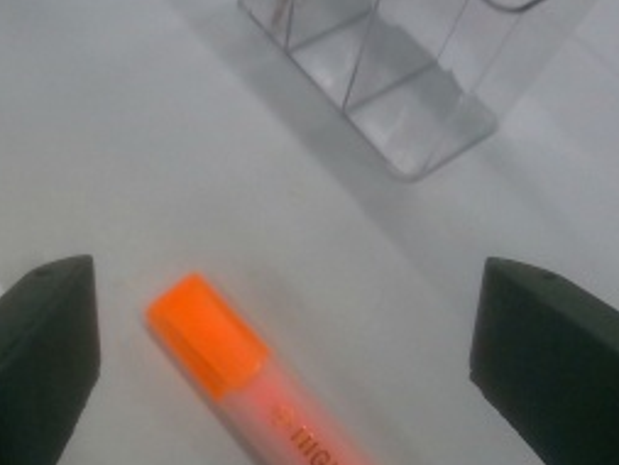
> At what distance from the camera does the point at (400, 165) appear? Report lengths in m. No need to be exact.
Somewhere near 0.23 meters.
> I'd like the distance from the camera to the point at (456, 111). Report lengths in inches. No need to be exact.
Estimated at 7 inches.
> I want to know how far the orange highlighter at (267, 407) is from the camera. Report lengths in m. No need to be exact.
It's about 0.16 meters away.
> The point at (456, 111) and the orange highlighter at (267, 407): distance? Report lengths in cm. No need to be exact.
Roughly 12 centimeters in a straight line.
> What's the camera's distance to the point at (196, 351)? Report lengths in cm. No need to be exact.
I'd estimate 17 centimeters.
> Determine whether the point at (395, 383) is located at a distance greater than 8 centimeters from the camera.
Yes.
